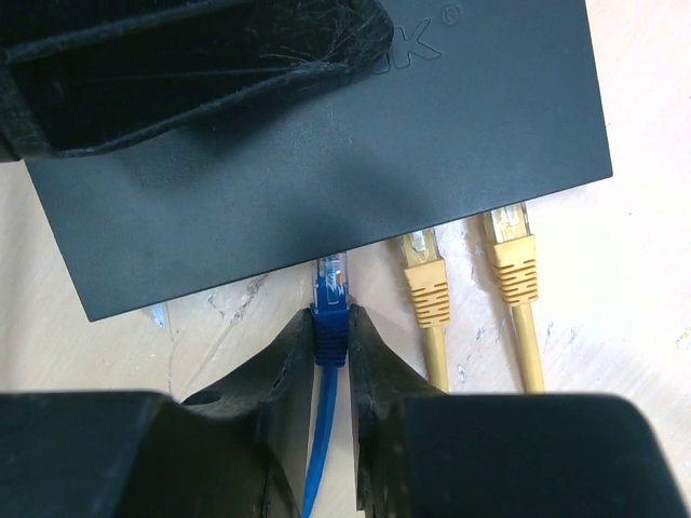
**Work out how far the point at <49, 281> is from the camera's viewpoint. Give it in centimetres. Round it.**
15

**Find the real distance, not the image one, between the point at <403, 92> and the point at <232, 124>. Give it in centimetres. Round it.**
5

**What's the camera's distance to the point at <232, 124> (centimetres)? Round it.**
12

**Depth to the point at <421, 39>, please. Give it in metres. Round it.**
0.12

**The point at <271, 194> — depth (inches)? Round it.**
5

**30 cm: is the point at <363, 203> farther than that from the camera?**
No

